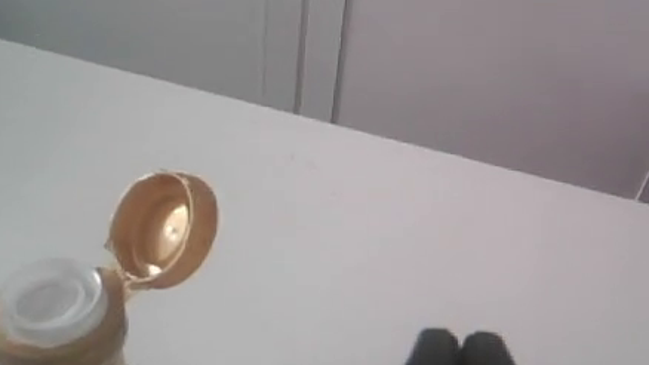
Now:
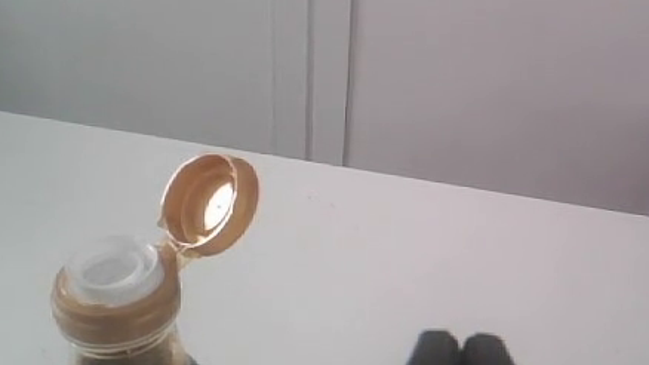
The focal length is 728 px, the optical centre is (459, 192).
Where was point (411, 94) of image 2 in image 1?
[404, 48]
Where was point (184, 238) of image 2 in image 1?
[134, 266]
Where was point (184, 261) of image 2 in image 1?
[131, 293]
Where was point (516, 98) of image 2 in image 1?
[512, 61]
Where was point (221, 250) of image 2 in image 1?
[176, 282]
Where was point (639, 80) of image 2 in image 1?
[641, 54]
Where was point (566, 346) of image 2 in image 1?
[542, 342]
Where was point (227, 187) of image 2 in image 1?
[183, 210]
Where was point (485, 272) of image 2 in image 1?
[465, 256]
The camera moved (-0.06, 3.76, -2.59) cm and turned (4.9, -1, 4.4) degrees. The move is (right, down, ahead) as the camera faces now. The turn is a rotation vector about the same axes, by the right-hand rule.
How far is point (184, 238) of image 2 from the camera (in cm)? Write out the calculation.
Same point in image 1: (134, 266)
Lens distortion: small
With the camera's turn undone = (134, 266) rotated by (-4.9, 1, -4.4) degrees = (154, 353)
Disparity in y = 353 - 238 = 115 px
Pixels from centre = 353 - 192 = 161 px
Depth = (focal length · move down - pixels from centre · move ahead) / disparity = (728 · 3.76 - 161 · (-2.59)) / 115 = (2737.28 - (-416.99)) / 115 = 3154.27 / 115 = 27.4 cm
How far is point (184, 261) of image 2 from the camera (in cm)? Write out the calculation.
Same point in image 1: (131, 293)
Lens distortion: small
With the camera's turn undone = (131, 293) rotated by (-4.9, 1, -4.4) degrees = (152, 381)
Disparity in y = 381 - 261 = 120 px
Pixels from centre = 381 - 192 = 189 px
Depth = (focal length · move down - pixels from centre · move ahead) / disparity = (728 · 3.76 - 189 · (-2.59)) / 120 = (2737.28 - (-489.51)) / 120 = 3226.79 / 120 = 26.9 cm
